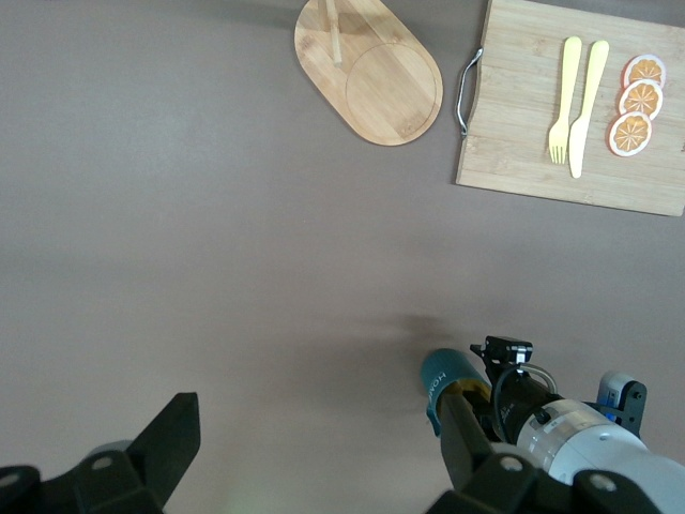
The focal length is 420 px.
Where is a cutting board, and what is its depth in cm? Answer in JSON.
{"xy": [383, 90], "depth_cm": 54.3}
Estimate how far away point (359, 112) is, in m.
0.55
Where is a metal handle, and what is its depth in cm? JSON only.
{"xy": [478, 53], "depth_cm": 53.7}
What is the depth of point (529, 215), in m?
0.59
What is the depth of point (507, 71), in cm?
53.8
